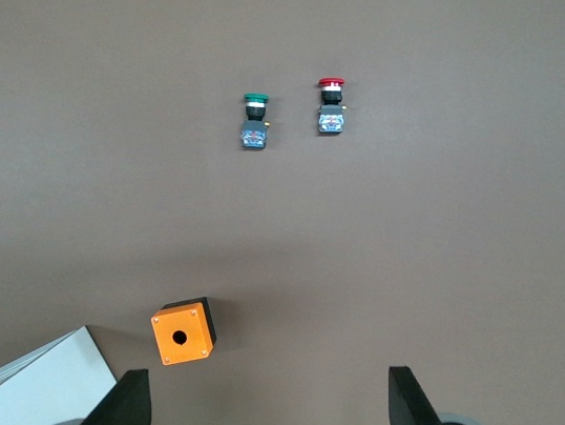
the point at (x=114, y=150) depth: 0.649 metres.
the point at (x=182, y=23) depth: 0.624 metres.
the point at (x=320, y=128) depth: 0.606 metres.
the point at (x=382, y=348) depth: 0.654 metres.
